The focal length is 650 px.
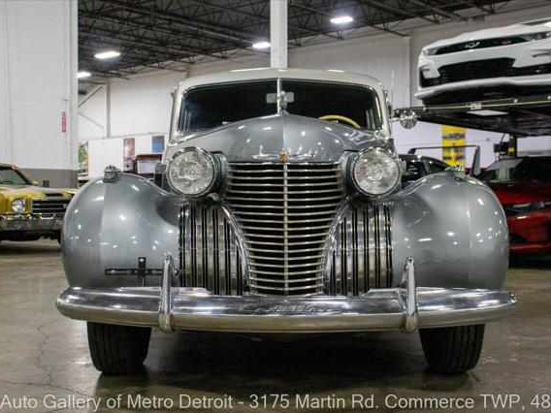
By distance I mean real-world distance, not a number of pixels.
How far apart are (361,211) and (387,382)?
89cm

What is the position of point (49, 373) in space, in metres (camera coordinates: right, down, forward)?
(-1.20, 0.89, 3.44)

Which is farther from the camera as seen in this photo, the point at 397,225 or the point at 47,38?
the point at 47,38

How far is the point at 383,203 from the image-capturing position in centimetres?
311

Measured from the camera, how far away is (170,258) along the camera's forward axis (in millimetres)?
2769

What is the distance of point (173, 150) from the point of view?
159 inches

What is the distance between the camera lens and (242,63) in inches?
1068

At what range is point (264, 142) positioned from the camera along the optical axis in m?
3.07

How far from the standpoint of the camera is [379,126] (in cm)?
425

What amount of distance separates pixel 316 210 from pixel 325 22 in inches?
809

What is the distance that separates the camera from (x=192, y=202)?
10.1ft

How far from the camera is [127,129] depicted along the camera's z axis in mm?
31208

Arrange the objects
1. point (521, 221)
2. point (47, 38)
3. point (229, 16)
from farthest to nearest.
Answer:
point (229, 16) > point (47, 38) > point (521, 221)

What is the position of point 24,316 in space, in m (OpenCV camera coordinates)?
(-1.94, 0.85, 5.00)

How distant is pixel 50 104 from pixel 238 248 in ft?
38.9

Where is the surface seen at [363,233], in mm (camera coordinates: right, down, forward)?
(408, 124, 3005)

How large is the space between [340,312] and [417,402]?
698mm

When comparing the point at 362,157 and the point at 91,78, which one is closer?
the point at 362,157

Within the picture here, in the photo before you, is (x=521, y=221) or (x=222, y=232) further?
(x=521, y=221)

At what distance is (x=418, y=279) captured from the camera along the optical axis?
2937 millimetres

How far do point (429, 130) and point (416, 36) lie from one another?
3282 millimetres

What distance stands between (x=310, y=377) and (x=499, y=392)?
917 mm

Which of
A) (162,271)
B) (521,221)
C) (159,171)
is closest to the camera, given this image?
(162,271)
